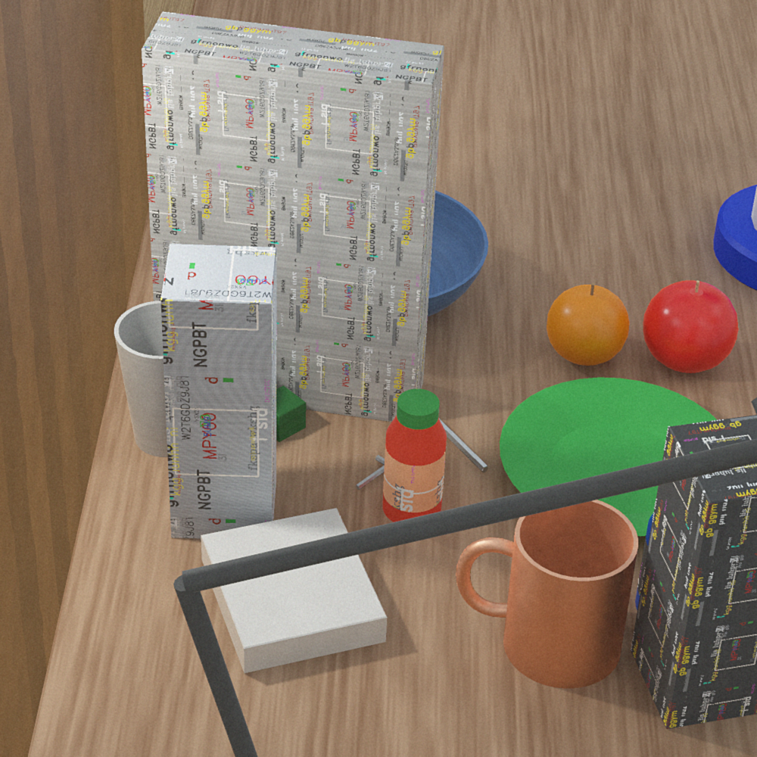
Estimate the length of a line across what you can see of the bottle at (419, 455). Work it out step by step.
Real size ≈ 4.2 cm
Edges: (385, 454), (444, 457)
Apparent size = sqrt((444 - 385)^2 + (457 - 454)^2) = 59 px
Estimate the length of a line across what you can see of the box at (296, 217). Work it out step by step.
Real size ≈ 20.9 cm
Edges: (149, 208), (432, 226)
Apparent size = sqrt((432 - 149)^2 + (226 - 208)^2) = 284 px
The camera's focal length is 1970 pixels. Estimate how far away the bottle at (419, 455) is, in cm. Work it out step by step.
Distance from the camera = focal length * real size / apparent size = 1970 * 4.2 / 59 = 140.2 cm
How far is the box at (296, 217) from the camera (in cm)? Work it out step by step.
Distance from the camera = focal length * real size / apparent size = 1970 * 20.9 / 284 = 145.0 cm
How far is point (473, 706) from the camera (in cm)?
130.9
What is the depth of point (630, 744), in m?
1.288
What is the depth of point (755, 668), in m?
1.280
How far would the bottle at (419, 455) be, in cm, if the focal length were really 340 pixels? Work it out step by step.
Distance from the camera = focal length * real size / apparent size = 340 * 4.2 / 59 = 24.2 cm
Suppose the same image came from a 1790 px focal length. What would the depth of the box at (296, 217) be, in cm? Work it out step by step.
Distance from the camera = focal length * real size / apparent size = 1790 * 20.9 / 284 = 131.7 cm
